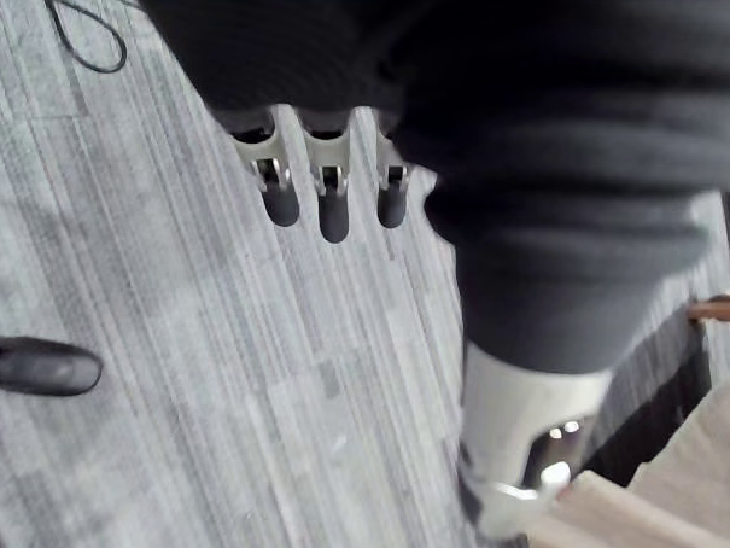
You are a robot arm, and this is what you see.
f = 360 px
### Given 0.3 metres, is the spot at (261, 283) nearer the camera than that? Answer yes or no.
no

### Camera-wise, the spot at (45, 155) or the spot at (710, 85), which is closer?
the spot at (710, 85)

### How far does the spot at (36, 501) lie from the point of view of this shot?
0.449 metres

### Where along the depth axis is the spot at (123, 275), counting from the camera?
0.512 metres

